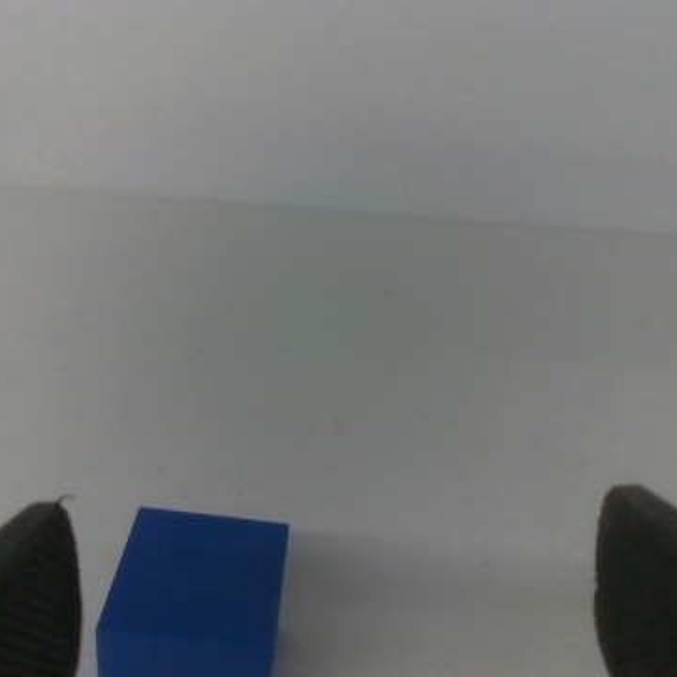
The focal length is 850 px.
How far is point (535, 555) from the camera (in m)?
0.350
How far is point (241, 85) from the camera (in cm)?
57.6
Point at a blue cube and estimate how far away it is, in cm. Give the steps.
Position in the image: (192, 593)
Endpoints: (110, 590), (279, 609)
Size in the image = √((279 - 110)² + (609 - 590)²) = 170 px
Physical size ≈ 5.1 cm
Distance = focal length · physical size / size in the image = 850 · 5.1 / 170 = 25.5 cm
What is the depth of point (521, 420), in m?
0.427
